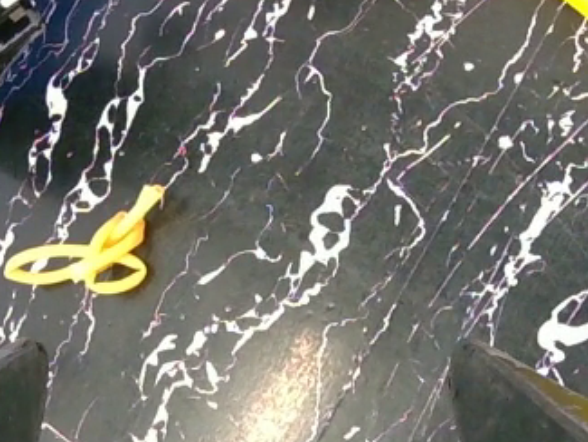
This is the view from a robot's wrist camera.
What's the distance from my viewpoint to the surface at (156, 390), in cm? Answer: 38.7 cm.
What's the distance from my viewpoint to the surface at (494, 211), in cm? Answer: 36.1 cm.
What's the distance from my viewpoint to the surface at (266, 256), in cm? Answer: 39.2 cm.
